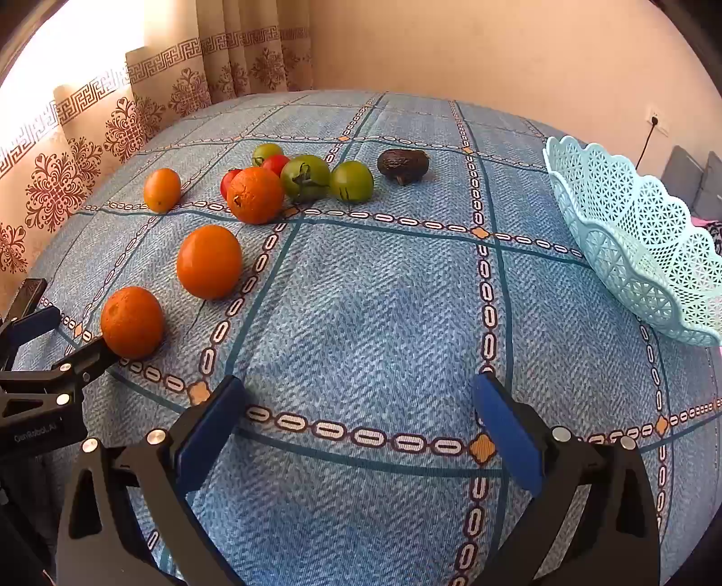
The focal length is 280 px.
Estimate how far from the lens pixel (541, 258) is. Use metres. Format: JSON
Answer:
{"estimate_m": 0.154}
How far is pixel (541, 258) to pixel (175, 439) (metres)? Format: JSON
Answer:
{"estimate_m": 0.207}
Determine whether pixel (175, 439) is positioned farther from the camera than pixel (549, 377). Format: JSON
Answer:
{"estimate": false}
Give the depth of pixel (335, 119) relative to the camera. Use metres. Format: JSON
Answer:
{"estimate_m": 0.291}
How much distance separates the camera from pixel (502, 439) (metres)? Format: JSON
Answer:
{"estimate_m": 0.077}
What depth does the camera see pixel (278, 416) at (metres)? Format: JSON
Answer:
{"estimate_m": 0.103}
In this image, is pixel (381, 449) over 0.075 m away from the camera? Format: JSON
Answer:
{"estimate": true}
